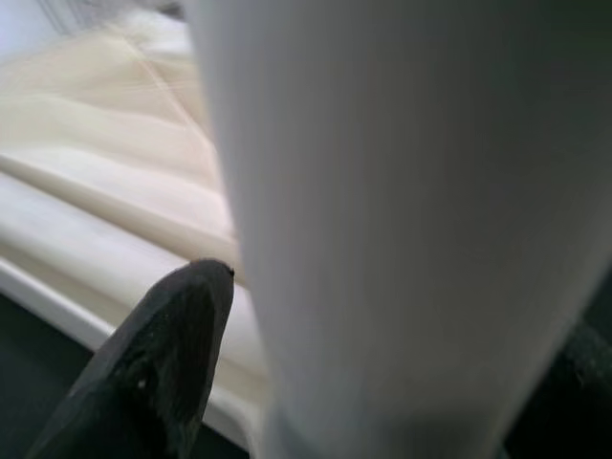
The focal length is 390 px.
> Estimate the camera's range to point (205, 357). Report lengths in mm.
80
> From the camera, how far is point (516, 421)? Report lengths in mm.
65
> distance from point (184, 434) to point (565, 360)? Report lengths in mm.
70
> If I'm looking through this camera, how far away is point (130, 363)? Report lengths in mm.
60
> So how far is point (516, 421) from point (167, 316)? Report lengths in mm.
62
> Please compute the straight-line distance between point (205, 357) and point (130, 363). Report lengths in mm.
21
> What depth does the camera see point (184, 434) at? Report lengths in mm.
69
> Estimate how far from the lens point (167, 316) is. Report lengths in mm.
67
